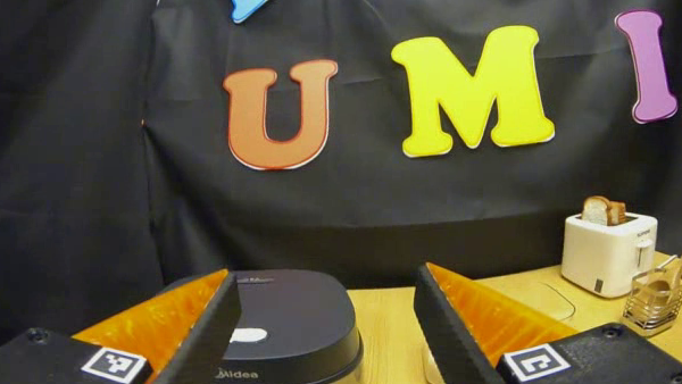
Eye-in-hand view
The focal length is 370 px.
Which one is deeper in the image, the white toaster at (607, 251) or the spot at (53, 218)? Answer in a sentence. That's the spot at (53, 218).
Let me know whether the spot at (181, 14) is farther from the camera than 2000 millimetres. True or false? False.
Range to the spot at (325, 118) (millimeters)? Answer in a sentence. Its depth is about 810 millimetres.
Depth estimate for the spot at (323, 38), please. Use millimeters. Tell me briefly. 792 millimetres, roughly.
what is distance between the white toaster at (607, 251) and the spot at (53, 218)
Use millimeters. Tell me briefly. Just about 1201 millimetres.
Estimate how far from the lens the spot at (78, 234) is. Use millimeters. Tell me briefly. Maybe 777 millimetres.
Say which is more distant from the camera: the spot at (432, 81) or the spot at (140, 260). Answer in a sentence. The more distant is the spot at (140, 260).
